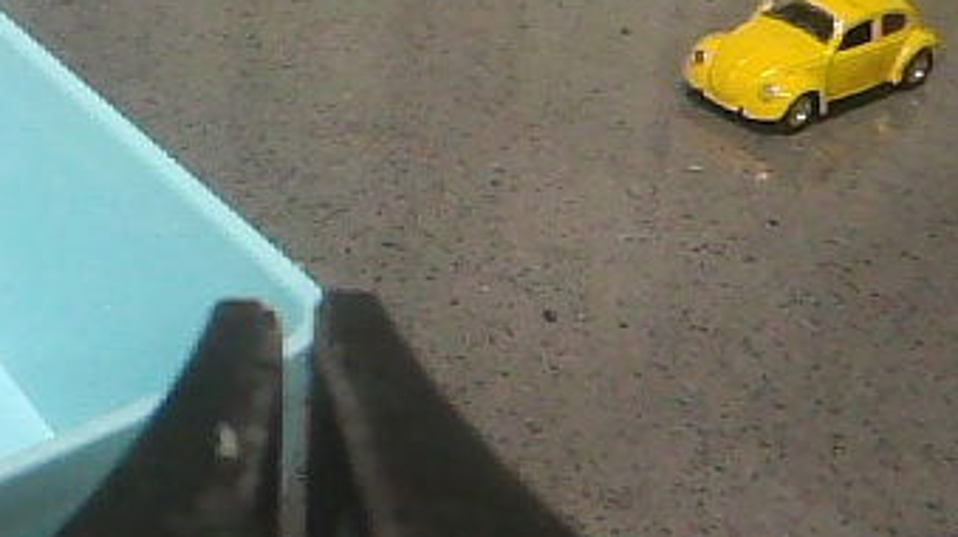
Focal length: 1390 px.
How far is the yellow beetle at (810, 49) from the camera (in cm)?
53.3
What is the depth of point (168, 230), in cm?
27.8
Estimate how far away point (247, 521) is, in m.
0.077
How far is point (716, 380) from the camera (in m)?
0.389
